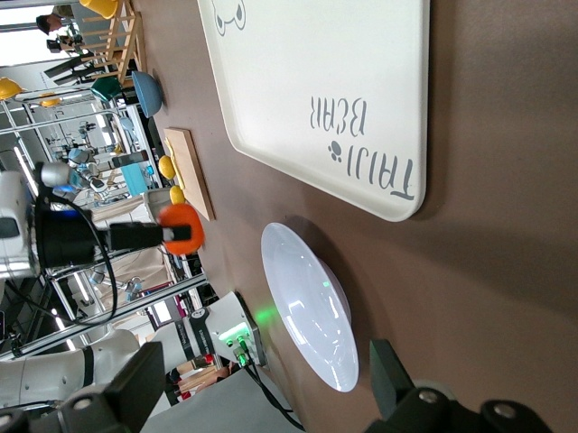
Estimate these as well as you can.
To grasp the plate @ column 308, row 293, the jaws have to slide right.
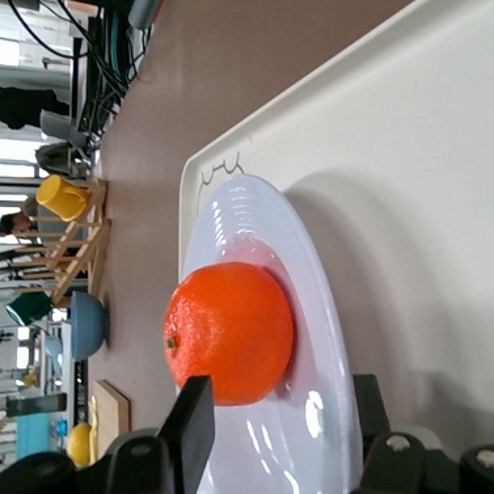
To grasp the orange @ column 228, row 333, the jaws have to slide left.
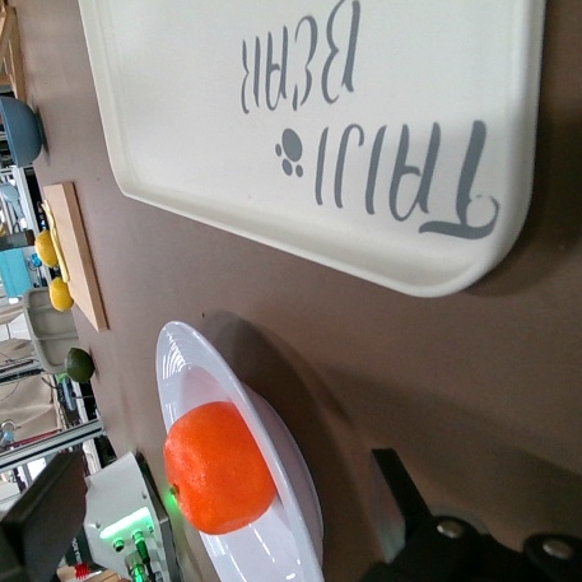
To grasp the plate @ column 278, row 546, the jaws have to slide right.
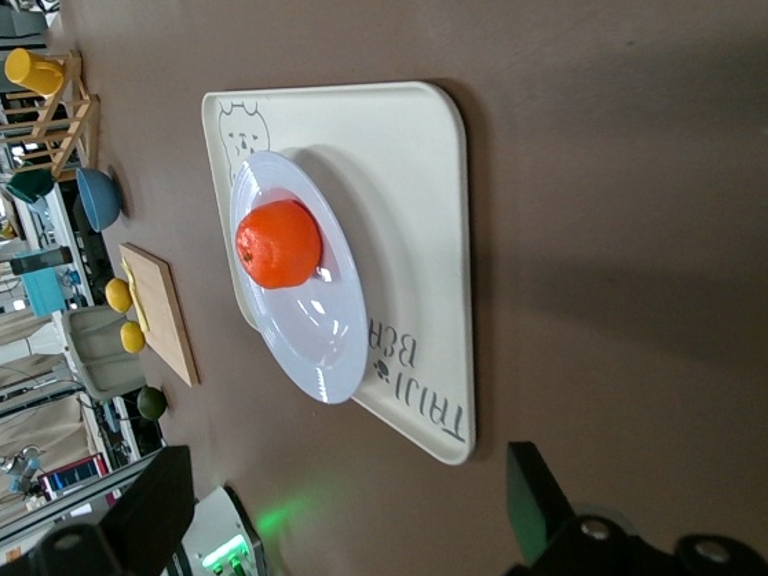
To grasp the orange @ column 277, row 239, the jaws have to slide left.
